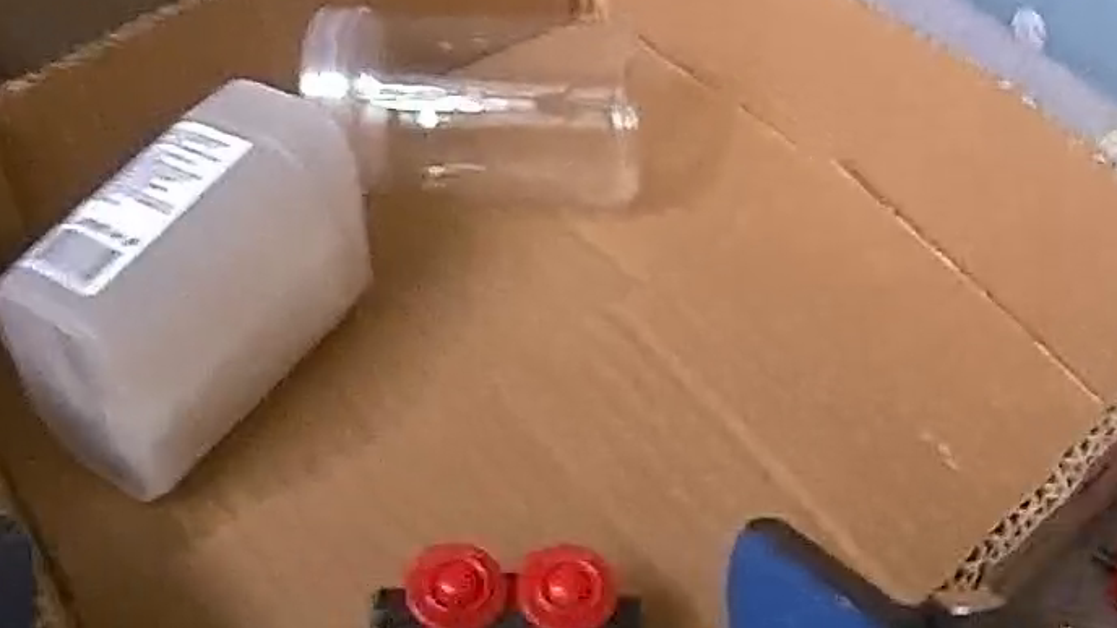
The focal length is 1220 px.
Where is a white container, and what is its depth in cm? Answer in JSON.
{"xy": [219, 252], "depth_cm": 26.6}
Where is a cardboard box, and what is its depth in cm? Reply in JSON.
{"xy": [879, 310], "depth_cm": 30.3}
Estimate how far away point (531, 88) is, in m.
0.33
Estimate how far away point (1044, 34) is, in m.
0.69
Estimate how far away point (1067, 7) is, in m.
0.67
